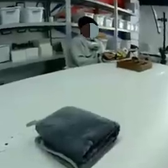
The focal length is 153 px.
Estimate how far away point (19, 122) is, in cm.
52.0
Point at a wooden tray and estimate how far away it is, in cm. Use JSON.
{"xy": [134, 63], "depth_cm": 123.1}
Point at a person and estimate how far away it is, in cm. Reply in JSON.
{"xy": [84, 44], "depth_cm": 165.0}
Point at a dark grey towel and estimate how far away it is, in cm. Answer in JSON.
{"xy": [77, 136], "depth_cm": 35.0}
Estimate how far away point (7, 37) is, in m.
2.321
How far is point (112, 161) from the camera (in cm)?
34.5
